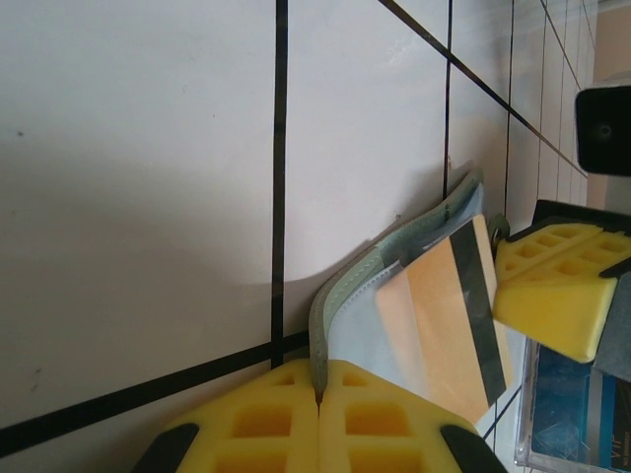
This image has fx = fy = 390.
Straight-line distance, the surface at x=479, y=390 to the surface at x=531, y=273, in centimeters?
5.1 centimeters
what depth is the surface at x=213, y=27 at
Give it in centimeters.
7.4 centimeters
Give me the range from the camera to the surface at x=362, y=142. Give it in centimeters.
11.5 centimeters
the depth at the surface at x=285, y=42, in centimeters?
8.9 centimeters
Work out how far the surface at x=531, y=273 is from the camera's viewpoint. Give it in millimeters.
151 millimeters
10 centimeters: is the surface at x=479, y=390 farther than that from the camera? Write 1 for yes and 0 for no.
1
